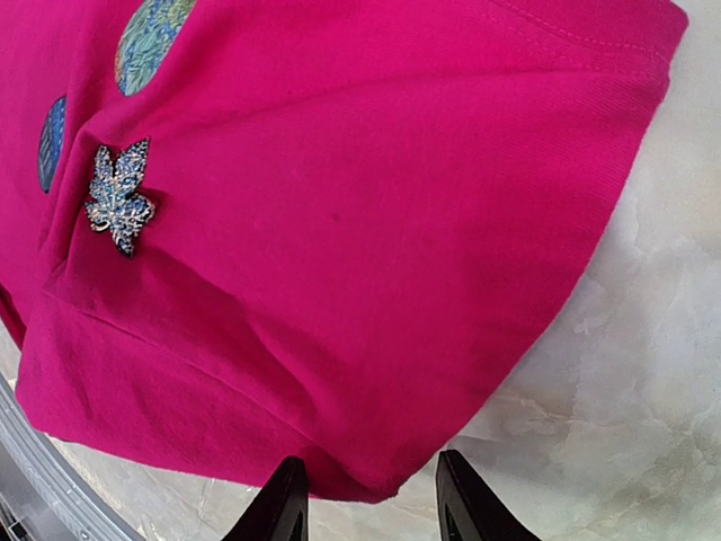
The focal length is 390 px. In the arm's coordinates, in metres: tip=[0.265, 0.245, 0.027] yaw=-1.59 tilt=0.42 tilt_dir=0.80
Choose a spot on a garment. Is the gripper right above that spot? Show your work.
Garment: pixel (384, 180)
Spot straight below the gripper: (367, 468)
Error right in the picture ≈ 0.005 m
Error up in the picture ≈ 0.073 m
Picture right, in the arm's axes = (cos(yaw), sin(yaw)) = (cos(-1.59), sin(-1.59)) = (-0.019, -1.000)
Picture up, in the arm's axes = (-sin(yaw), cos(yaw)) = (1.000, -0.019)
Move = error right × picture right + error up × picture up = 0.005 × (-0.019, -1.000) + 0.073 × (1.000, -0.019) = (0.073, -0.006) m
New position = tip + move = (0.265, 0.245) + (0.073, -0.006) = (0.338, 0.239) m
Distance to move = √(0.073² + (-0.006)²) = 0.073 m
Lined up (within 0.02 m)? 0.073 ≥ 0.02, so no
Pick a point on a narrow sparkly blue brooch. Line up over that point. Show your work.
Narrow sparkly blue brooch: pixel (121, 211)
Spot straight below the gripper: (367, 468)
Error right in the picture ≈ -0.087 m
Error up in the picture ≈ 0.071 m
Picture right, in the arm's axes = (cos(yaw), sin(yaw)) = (cos(-1.59), sin(-1.59)) = (-0.019, -1.000)
Picture up, in the arm's axes = (-sin(yaw), cos(yaw)) = (1.000, -0.019)
Move = error right × picture right + error up × picture up = -0.087 × (-0.019, -1.000) + 0.071 × (1.000, -0.019) = (0.073, 0.086) m
New position = tip + move = (0.265, 0.245) + (0.073, 0.086) = (0.338, 0.331) m
Distance to move = √(0.073² + 0.086²) = 0.113 m
Lined up before the move (within 0.02 m)? 0.113 ≥ 0.02, so no
